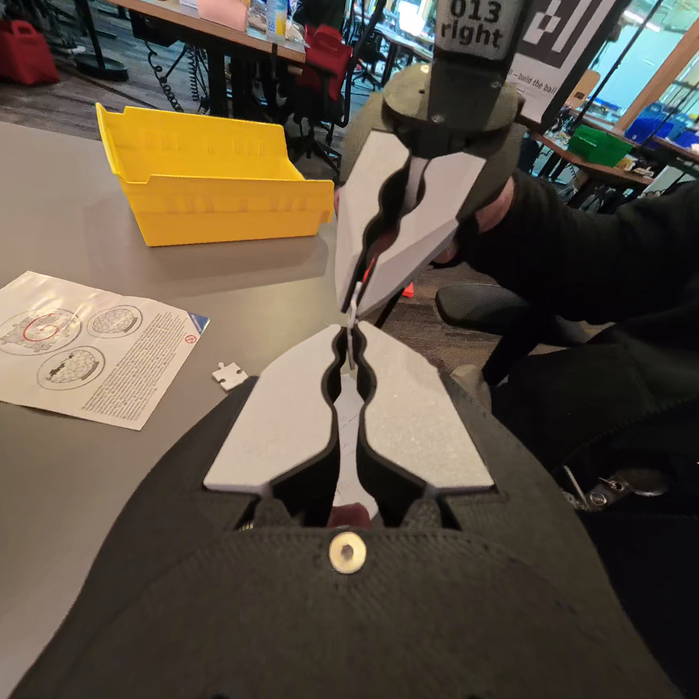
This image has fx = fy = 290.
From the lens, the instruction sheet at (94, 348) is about thirty centimetres away.
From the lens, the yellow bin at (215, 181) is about thirty-eight centimetres away.
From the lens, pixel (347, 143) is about sixteen centimetres away.
